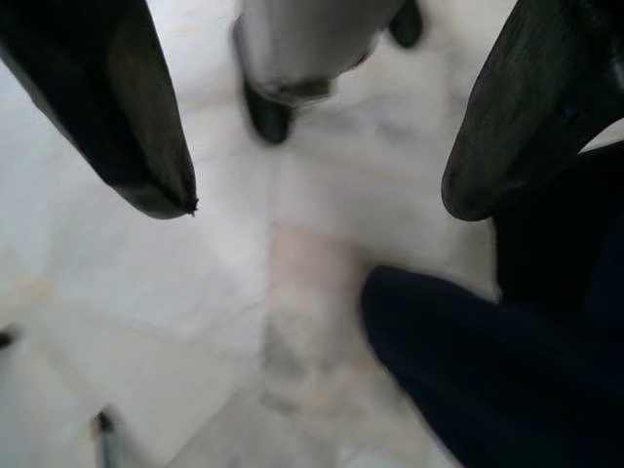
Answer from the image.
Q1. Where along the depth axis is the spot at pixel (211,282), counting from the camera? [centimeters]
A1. It's about 55.1cm away.

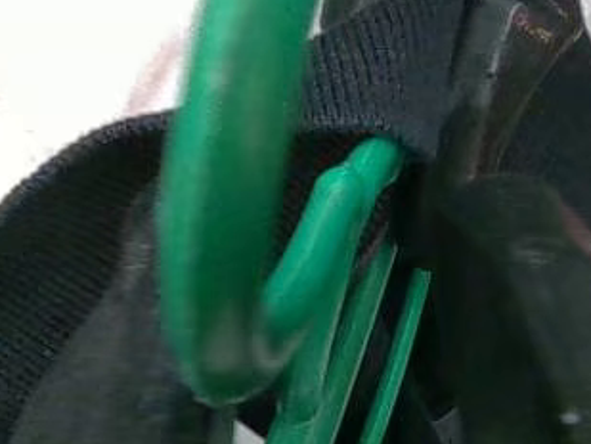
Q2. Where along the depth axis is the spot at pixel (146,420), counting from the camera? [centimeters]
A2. It's about 6.2cm away.

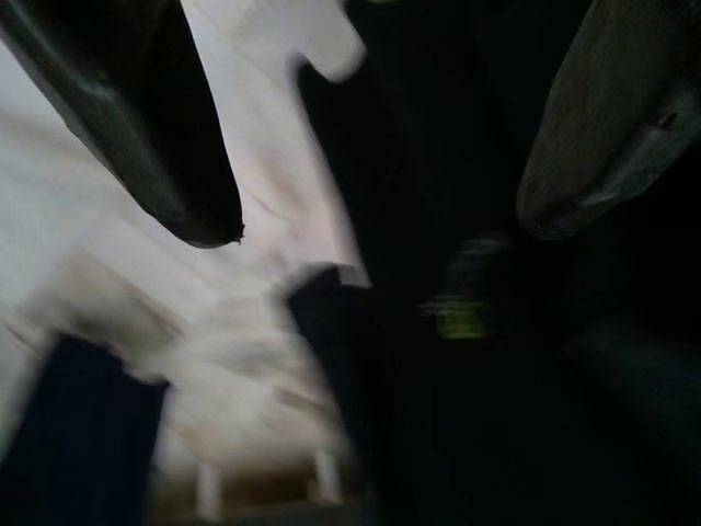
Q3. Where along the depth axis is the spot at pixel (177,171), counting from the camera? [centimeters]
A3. It's about 6.6cm away.

